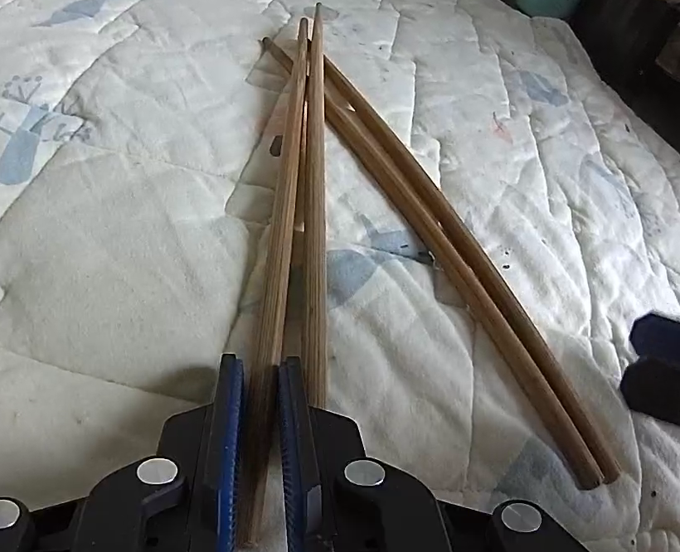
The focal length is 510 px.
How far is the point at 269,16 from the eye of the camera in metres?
0.26

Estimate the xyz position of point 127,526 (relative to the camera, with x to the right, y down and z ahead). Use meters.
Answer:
(-0.030, 0.038, 0.064)

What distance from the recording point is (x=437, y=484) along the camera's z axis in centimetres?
12.8

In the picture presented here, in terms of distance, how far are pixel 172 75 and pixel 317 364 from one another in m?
0.14

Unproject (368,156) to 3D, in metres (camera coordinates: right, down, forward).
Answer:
(0.012, -0.046, 0.195)

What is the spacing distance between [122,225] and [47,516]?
3.60 inches

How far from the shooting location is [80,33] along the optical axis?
191 millimetres

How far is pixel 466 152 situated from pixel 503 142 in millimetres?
36

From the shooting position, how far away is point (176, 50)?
0.671 feet

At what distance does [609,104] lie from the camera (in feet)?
1.20

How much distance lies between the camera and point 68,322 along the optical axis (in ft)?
0.38

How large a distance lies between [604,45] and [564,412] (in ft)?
1.57

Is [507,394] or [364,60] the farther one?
[364,60]

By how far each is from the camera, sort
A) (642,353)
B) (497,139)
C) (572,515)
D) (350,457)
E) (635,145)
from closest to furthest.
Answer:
(350,457) → (572,515) → (642,353) → (497,139) → (635,145)

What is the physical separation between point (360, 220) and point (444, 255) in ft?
0.10

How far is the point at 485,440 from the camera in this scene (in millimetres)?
141

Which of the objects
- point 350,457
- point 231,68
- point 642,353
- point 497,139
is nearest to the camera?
point 350,457

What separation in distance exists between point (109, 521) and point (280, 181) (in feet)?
0.41

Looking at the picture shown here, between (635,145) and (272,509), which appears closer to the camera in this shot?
(272,509)

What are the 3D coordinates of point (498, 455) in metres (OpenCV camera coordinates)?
(0.048, 0.052, 0.139)

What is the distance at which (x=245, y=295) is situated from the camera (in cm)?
14.1

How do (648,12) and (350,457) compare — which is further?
(648,12)

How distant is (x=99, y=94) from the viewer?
17.0 centimetres
